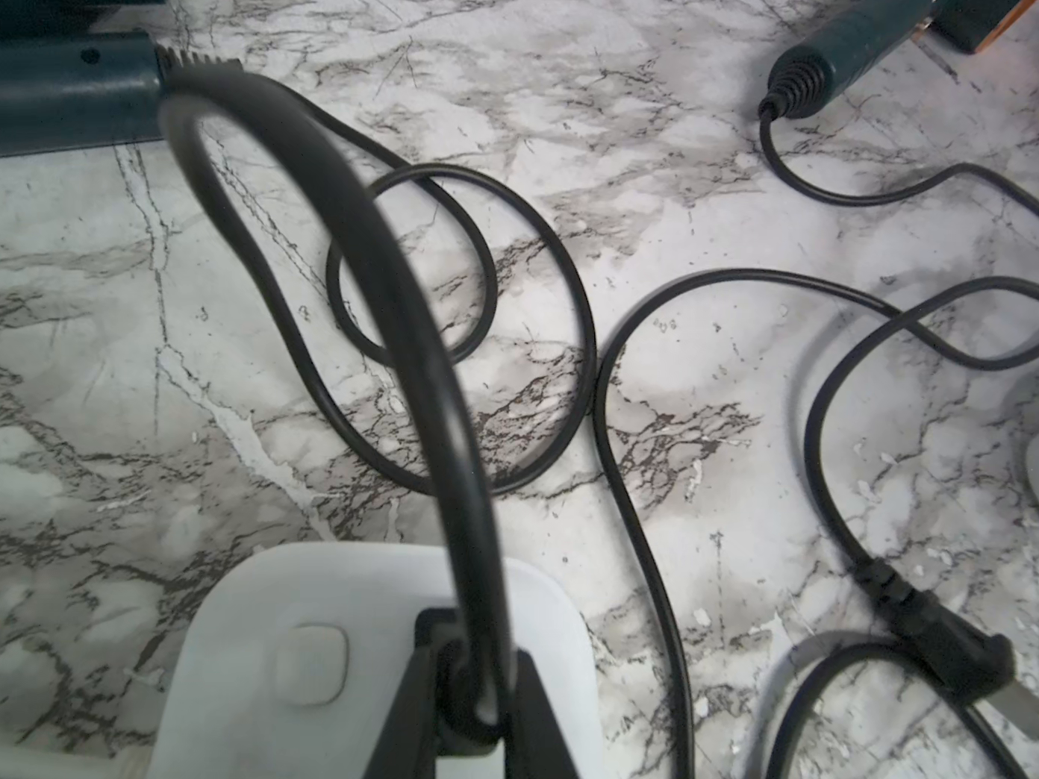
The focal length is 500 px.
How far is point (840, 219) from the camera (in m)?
0.239
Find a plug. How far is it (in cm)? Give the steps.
Pixel: (968, 658)
Edges: (937, 678), (970, 624)
Apparent size = √((970 − 937)² + (678 − 624)²) = 63 px
True size ≈ 1.9 cm
Depth = focal length × true size / apparent size = 500 × 1.9 / 63 = 15.1 cm
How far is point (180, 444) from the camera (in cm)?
15.0
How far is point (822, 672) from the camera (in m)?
0.148
